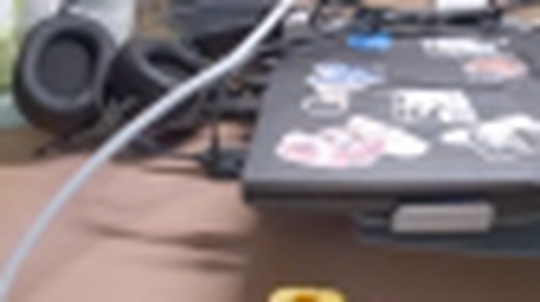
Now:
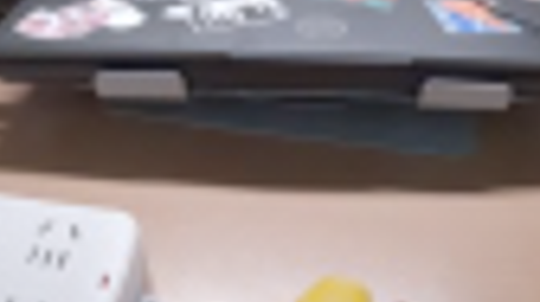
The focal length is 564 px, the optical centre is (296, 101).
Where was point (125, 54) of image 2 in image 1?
[429, 186]
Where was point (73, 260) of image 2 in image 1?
out of view
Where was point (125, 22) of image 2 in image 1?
[407, 150]
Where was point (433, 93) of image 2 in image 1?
out of view
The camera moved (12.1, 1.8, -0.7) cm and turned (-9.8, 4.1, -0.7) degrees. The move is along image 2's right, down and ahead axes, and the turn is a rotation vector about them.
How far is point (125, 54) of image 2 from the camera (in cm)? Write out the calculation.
Match in image 1: (429, 186)
Lens distortion: too large to triangulate
Depth ≈ 25.4 cm
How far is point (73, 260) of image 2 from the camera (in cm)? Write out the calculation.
Match in image 1: out of view, so can't triangulate
Depth ≈ 18.7 cm
